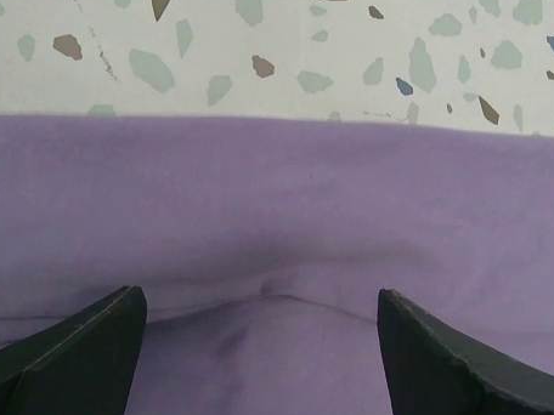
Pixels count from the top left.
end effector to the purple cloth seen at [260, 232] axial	5.4 cm
